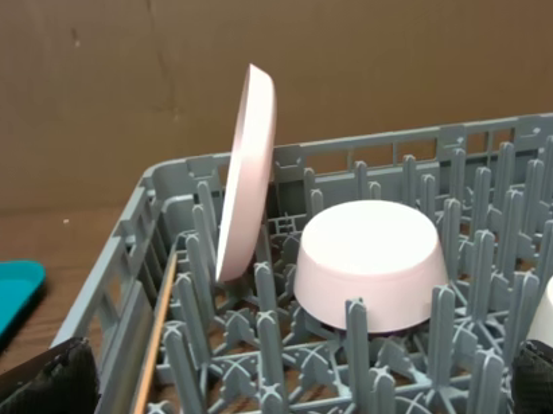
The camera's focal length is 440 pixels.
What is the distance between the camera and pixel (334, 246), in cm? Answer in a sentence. Pixel (334, 246) lies at roughly 30.4 cm from the camera.
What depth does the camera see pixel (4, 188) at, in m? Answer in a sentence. The distance from the camera to pixel (4, 188) is 0.646 m.
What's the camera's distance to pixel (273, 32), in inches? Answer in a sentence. Pixel (273, 32) appears at a camera distance of 21.2 in.
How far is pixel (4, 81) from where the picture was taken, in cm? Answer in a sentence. In this image, the depth of pixel (4, 81) is roughly 57.5 cm.
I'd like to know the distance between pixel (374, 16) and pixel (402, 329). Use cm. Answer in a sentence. The real-world distance between pixel (374, 16) and pixel (402, 329) is approximately 39.5 cm.
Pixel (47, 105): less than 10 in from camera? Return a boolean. False
